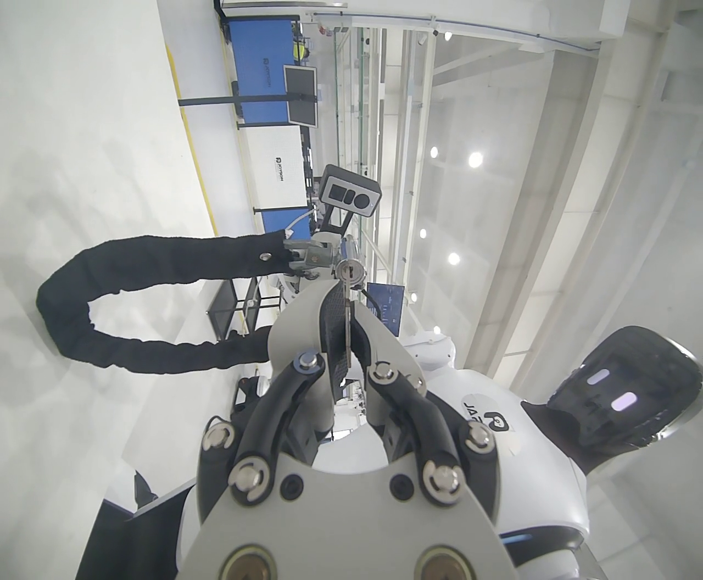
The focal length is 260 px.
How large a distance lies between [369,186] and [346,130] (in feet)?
16.216

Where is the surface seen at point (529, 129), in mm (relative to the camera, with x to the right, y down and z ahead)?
(2328, -2181, 3170)

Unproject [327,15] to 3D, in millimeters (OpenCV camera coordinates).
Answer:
(-226, -3318, 2831)

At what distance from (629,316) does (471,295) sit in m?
2.036

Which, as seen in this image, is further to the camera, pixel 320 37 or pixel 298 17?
pixel 320 37

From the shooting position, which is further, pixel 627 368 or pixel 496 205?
pixel 496 205

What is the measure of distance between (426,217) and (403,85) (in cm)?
213.1

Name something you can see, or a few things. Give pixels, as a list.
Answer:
- black fabric-sleeved cable lock [166, 245]

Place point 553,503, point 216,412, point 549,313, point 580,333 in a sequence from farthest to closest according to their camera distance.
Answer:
point 549,313
point 580,333
point 216,412
point 553,503

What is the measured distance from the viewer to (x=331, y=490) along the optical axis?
0.059m

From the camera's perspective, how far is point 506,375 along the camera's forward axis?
469.2 cm

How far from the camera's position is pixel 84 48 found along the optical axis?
246 mm

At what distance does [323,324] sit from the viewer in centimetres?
10.4

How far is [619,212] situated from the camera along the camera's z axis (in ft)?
9.309

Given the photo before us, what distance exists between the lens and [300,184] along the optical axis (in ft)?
12.565

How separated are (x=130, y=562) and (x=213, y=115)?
3.680 meters

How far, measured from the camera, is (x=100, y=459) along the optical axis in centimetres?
23.3

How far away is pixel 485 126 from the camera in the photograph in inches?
141.37
